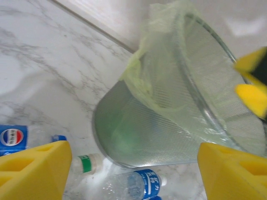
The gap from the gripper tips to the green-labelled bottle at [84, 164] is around 25 cm.
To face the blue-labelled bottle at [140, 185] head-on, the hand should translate 1 cm right and 26 cm down.
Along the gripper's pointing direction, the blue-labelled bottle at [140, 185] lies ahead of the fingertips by 14 cm.
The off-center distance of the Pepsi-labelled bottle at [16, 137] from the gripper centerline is 18 cm left.
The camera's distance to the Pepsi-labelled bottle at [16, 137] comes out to 25 cm.
